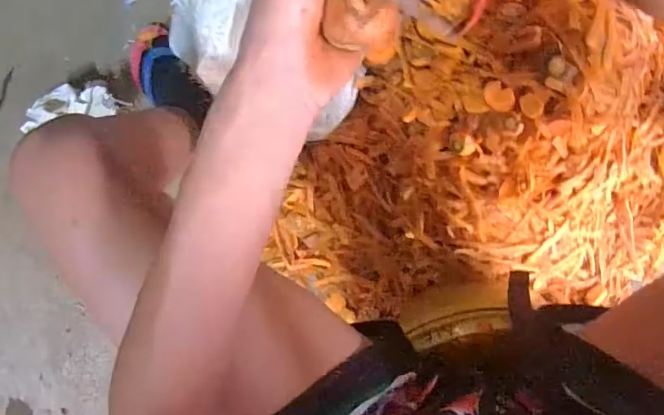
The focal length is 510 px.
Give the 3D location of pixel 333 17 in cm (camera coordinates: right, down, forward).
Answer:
(-0.1, -10.3, 26.1)

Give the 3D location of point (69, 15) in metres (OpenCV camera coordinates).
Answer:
(-0.566, -0.424, 0.926)

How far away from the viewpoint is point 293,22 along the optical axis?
9.84 inches

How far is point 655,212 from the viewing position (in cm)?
64.8

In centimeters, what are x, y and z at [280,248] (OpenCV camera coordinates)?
(-8.2, 6.4, 79.7)

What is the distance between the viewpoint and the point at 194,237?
277mm

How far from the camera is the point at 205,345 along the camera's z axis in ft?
0.969

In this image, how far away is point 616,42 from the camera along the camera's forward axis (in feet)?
1.473

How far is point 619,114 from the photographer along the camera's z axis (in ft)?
1.621

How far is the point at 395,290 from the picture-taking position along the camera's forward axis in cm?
74.1

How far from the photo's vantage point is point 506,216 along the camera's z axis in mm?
583

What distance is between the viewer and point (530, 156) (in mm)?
536
